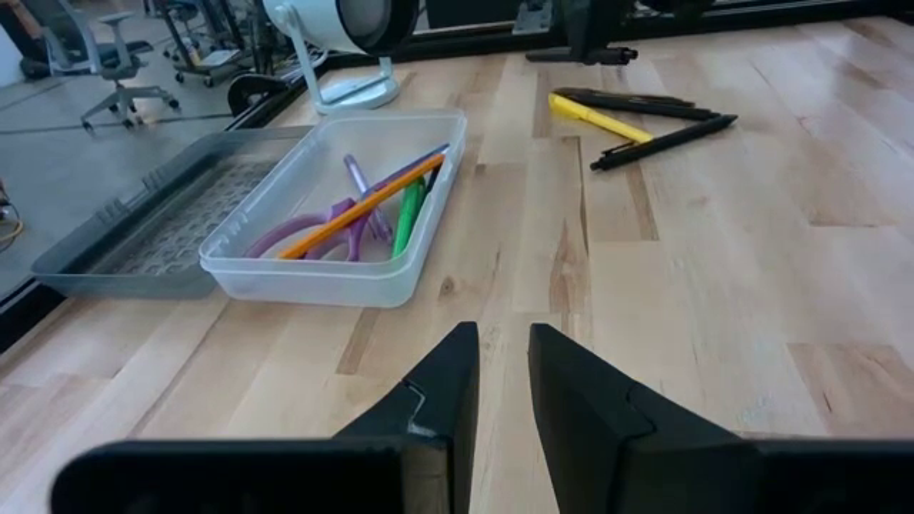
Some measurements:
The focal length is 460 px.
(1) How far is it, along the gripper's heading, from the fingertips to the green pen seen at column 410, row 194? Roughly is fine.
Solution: 24 cm.
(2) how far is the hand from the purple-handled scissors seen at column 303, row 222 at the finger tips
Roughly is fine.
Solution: 24 cm.
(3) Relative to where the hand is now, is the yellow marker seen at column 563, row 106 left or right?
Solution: Right.
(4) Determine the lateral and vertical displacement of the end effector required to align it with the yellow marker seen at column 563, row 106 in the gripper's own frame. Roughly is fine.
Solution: Right: 9 cm, then up: 4 cm.
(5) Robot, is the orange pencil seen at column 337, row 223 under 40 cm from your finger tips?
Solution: Yes.
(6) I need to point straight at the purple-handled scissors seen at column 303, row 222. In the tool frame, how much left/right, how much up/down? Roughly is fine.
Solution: Left: 12 cm, then down: 3 cm.
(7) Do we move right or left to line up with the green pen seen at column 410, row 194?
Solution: Left.
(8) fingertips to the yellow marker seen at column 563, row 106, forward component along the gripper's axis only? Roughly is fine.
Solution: 37 cm.
